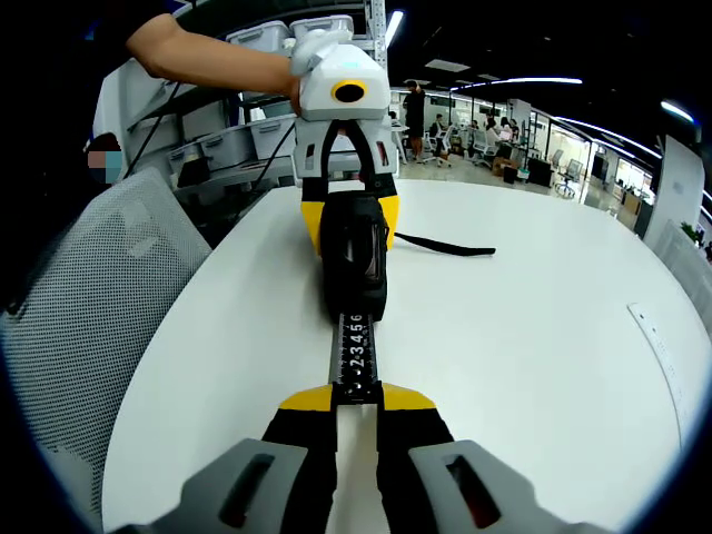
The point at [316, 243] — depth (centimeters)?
Roughly 19.4cm from the viewpoint.

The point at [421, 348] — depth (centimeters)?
Roughly 15.9cm from the viewpoint.

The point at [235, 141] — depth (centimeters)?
Roughly 101.8cm from the viewpoint.

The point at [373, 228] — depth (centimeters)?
Roughly 15.5cm from the viewpoint.

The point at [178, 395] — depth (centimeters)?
Roughly 12.0cm from the viewpoint.

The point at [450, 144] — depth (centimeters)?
Roughly 412.6cm from the viewpoint.

